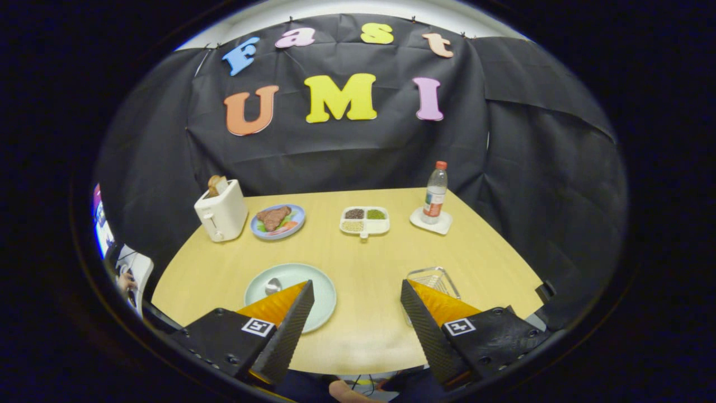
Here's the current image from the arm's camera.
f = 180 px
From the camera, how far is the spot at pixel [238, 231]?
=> The estimated depth of the spot at pixel [238, 231] from the camera is 0.500 m.
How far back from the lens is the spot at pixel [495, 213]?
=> The distance between the camera and the spot at pixel [495, 213] comes out to 0.892 m.
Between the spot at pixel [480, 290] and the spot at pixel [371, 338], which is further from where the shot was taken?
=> Of the spot at pixel [371, 338] and the spot at pixel [480, 290], the more distant from the viewpoint is the spot at pixel [480, 290].
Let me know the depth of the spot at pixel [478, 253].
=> The spot at pixel [478, 253] appears at a camera distance of 0.430 m.
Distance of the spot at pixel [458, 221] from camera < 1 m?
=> Yes.
